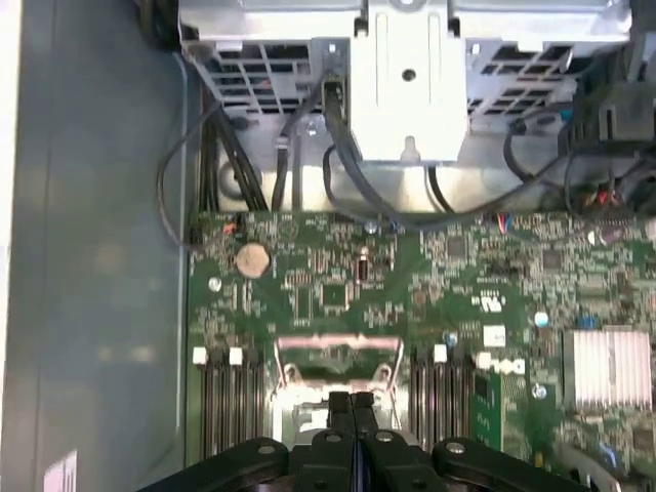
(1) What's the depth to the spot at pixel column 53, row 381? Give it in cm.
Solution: 12.6cm
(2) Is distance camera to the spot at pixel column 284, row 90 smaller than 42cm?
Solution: yes
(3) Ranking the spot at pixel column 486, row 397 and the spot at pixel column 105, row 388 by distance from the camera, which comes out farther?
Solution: the spot at pixel column 486, row 397
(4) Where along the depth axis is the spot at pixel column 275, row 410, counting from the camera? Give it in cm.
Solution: 23.9cm
